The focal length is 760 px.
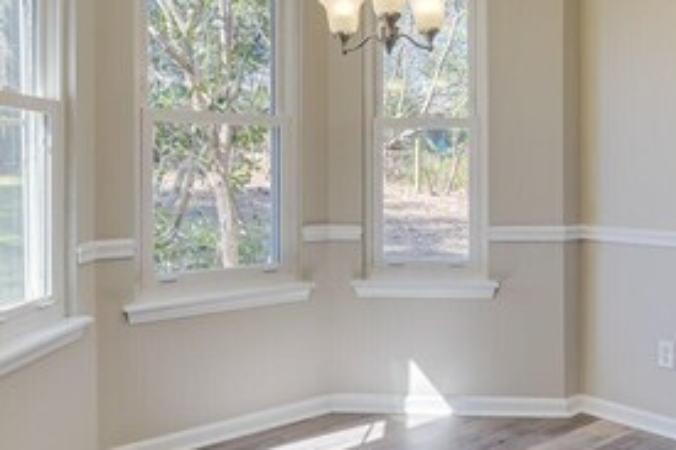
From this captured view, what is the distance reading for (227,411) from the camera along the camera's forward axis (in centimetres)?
346

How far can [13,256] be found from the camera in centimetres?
271

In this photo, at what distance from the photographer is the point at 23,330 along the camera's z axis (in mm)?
2717

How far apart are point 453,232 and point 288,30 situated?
126cm

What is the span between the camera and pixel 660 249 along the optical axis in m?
3.36

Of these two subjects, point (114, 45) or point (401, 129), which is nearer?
point (114, 45)

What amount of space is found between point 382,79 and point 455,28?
1.44 feet

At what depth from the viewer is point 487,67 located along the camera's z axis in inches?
140

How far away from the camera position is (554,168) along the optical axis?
3.56m

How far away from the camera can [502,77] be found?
3.55m

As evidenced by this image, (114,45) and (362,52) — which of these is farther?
(362,52)

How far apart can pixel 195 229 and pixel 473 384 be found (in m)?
1.51

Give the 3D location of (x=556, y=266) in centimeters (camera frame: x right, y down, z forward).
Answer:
(106, 19, 361)

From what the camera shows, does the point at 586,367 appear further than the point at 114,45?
Yes

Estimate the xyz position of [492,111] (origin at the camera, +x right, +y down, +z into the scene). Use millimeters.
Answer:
(753, -550, 3574)

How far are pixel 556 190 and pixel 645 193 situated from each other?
403 millimetres

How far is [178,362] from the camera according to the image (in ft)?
10.8

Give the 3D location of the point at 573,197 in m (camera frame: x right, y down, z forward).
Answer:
(1.16, -0.14, 3.63)

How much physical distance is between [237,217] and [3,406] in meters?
1.30

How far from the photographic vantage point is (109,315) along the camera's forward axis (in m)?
3.11

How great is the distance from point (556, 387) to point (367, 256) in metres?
1.10
